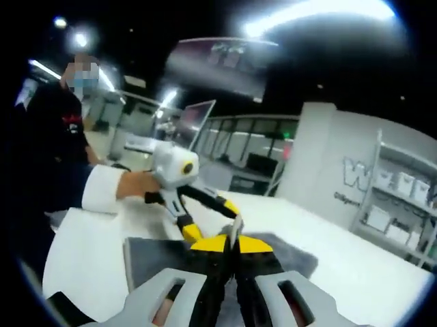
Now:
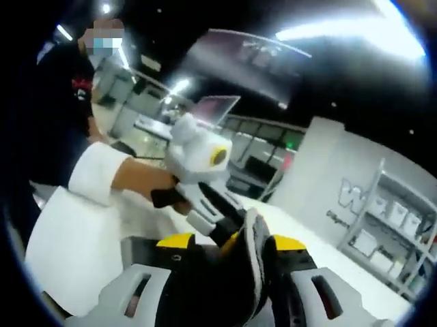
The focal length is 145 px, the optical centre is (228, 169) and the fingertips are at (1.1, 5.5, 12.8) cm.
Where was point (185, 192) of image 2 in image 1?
[164, 195]
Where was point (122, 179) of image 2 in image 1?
[123, 189]
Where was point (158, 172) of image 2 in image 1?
[150, 179]
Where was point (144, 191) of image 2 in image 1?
[141, 195]
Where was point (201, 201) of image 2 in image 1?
[173, 201]
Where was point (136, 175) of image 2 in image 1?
[133, 183]
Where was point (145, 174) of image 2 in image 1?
[140, 181]
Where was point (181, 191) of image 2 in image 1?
[161, 195]
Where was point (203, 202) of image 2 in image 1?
[174, 202]
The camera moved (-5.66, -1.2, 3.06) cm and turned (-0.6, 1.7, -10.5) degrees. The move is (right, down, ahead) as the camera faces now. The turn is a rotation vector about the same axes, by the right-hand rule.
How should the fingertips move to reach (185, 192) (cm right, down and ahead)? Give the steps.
Match in image 1: (164, 195)
Lens distortion: too large to triangulate
Depth: about 18.1 cm
Right of the camera: about -5.6 cm
Down from the camera: about 3.0 cm
From the fingertips = (right, down, depth) - fingertips = (-5.6, 3.0, 18.1) - (1.1, 5.5, 12.8) = (-6.7, -2.5, 5.3) cm
Is that point where the fingertips would close? no
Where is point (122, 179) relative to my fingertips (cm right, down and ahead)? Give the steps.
Match in image 1: (123, 189)
Lens distortion: too large to triangulate
Depth: about 21.0 cm
Right of the camera: about -19.0 cm
Down from the camera: about 1.8 cm
From the fingertips = (right, down, depth) - fingertips = (-19.0, 1.8, 21.0) - (1.1, 5.5, 12.8) = (-20.1, -3.7, 8.2) cm
Is that point where the fingertips would close? no
